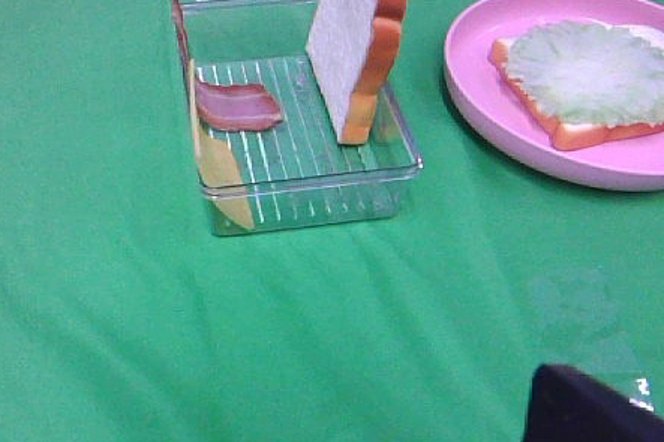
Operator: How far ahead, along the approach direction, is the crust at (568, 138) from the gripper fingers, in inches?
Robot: It's 14.9 inches.
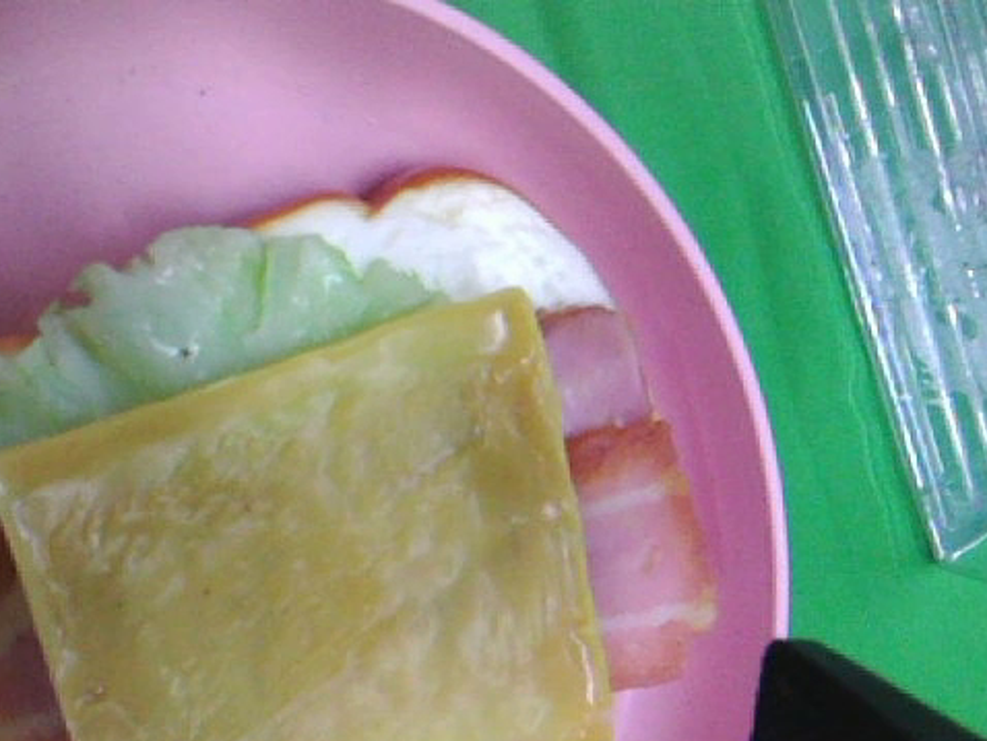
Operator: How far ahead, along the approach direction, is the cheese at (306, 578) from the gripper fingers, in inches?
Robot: It's 1.2 inches.
